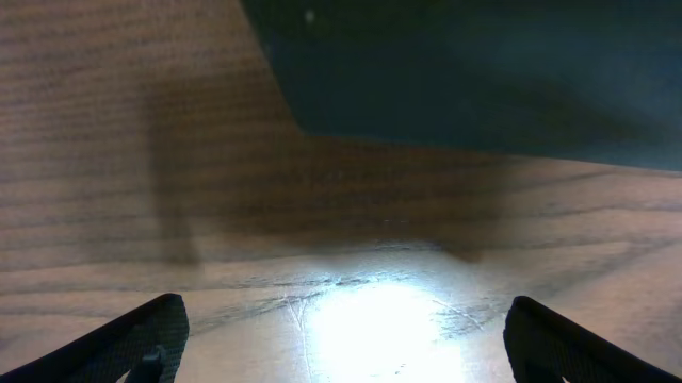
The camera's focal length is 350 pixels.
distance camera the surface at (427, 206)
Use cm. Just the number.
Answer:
10.7
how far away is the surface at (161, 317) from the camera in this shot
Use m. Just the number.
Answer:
0.084
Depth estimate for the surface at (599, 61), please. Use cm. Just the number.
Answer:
9.8
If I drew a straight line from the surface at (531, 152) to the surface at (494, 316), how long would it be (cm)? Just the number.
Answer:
5.6
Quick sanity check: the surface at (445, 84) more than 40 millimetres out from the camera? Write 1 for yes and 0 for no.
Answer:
1
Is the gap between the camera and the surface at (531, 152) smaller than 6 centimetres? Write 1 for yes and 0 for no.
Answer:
0
